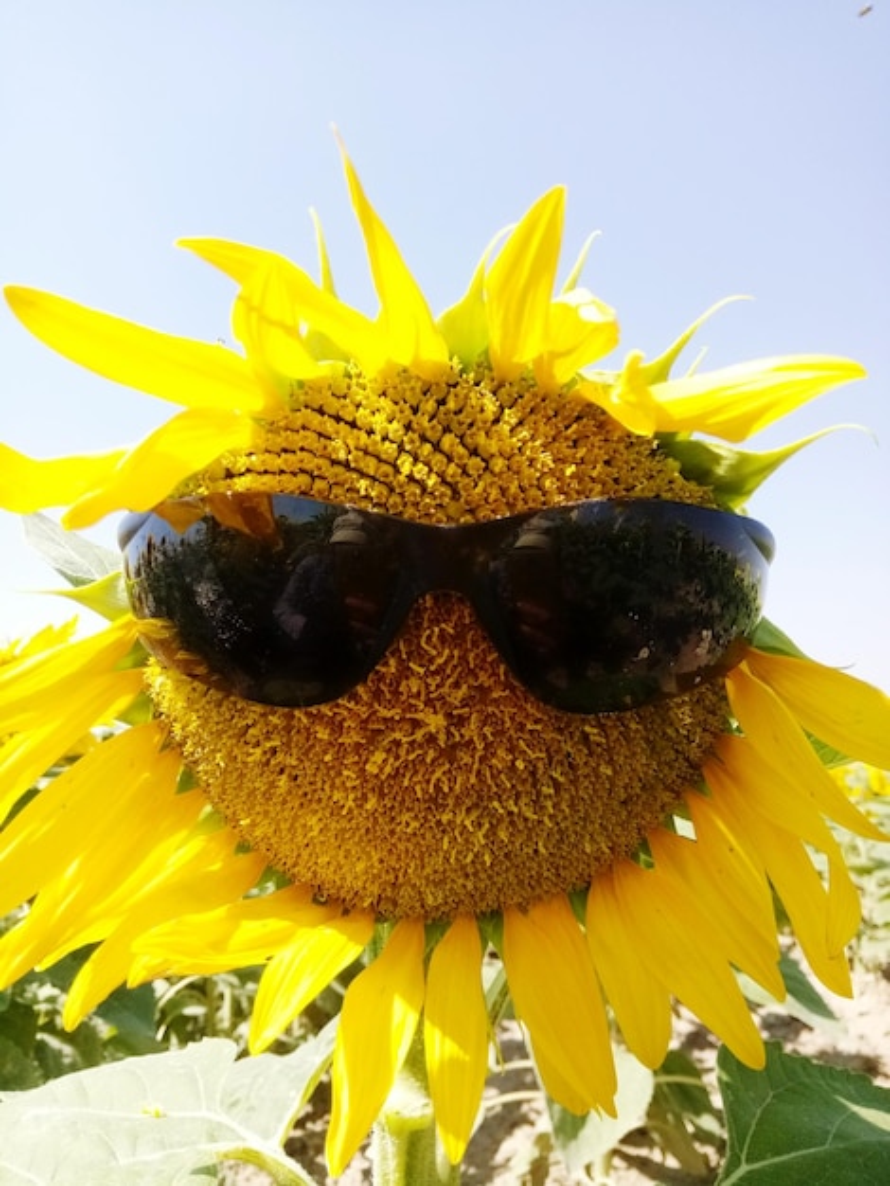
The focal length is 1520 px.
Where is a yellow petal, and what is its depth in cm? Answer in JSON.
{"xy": [373, 1039], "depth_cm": 35.7}
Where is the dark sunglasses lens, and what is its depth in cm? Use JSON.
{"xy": [623, 603], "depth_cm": 33.2}
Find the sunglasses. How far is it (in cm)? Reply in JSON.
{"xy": [512, 573], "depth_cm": 32.9}
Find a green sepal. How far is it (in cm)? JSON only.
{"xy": [731, 465], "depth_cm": 35.6}
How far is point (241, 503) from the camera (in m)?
0.33
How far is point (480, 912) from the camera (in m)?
0.37
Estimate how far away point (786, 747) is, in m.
0.36
